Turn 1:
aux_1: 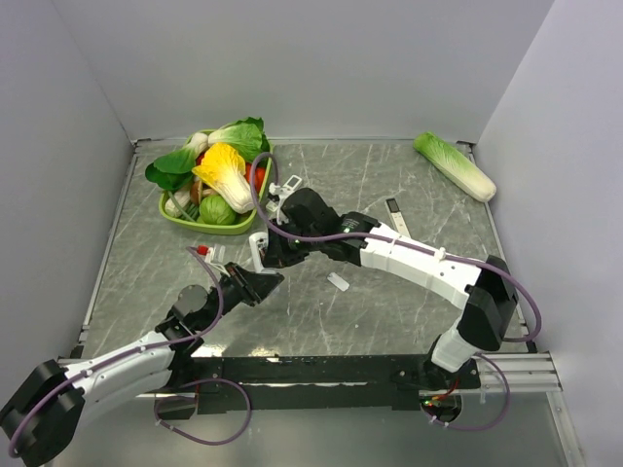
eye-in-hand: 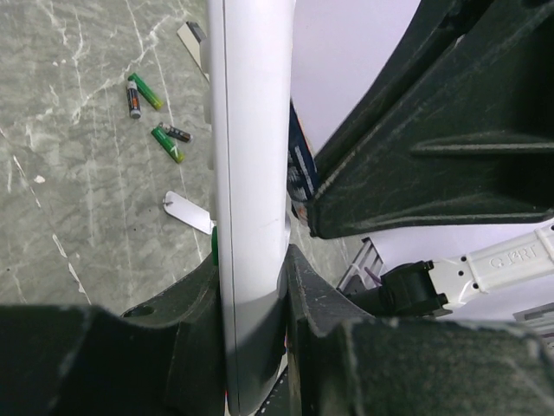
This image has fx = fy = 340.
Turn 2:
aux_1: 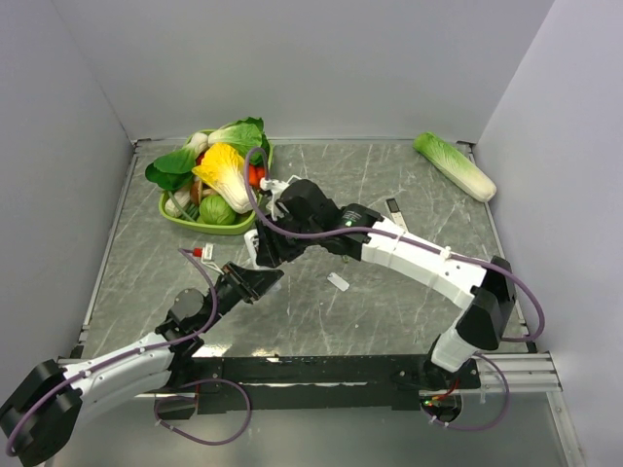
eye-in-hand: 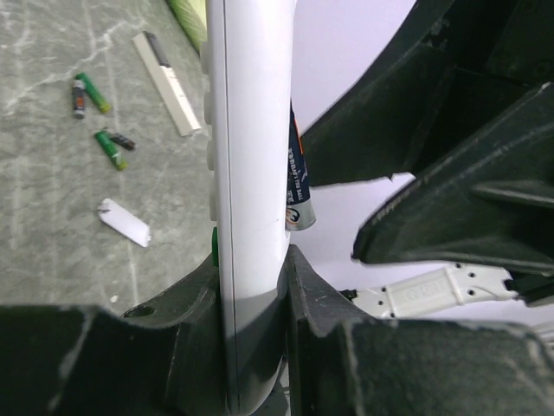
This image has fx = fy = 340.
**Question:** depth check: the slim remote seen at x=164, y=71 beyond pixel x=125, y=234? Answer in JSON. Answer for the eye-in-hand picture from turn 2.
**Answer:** {"estimate": true}

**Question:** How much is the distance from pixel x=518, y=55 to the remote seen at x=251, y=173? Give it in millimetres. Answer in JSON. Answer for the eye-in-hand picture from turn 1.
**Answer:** {"estimate_mm": 79}

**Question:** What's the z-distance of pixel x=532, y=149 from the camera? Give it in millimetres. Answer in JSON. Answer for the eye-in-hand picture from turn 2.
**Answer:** {"estimate_mm": 86}

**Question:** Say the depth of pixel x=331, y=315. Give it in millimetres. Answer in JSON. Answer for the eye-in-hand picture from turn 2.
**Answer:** {"estimate_mm": 73}

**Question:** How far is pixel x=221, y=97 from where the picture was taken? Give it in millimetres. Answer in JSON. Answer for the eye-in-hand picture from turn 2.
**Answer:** {"estimate_mm": 74}

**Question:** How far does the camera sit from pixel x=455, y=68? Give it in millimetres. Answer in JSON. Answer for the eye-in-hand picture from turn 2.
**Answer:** {"estimate_mm": 135}

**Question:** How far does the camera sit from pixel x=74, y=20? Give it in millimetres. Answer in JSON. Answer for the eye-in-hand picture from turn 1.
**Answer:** {"estimate_mm": 336}

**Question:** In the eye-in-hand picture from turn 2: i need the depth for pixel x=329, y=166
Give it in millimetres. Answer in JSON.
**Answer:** {"estimate_mm": 130}

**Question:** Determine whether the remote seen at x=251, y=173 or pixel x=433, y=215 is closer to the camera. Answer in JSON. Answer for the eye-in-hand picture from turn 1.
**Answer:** {"estimate": "remote seen at x=251, y=173"}

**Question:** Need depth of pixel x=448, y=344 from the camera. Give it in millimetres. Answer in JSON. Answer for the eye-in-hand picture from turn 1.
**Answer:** {"estimate_mm": 31}

